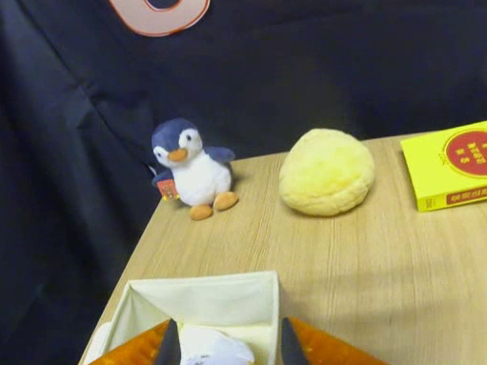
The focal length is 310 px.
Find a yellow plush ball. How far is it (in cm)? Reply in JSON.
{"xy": [326, 172], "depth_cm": 47.2}
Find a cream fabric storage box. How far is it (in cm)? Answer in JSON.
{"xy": [203, 297], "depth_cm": 33.9}
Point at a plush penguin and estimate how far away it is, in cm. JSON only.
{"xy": [192, 169], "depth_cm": 61.5}
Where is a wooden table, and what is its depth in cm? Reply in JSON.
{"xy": [462, 290], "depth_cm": 32.0}
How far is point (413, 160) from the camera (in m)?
0.494
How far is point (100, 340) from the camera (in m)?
0.448
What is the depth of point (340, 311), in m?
0.390
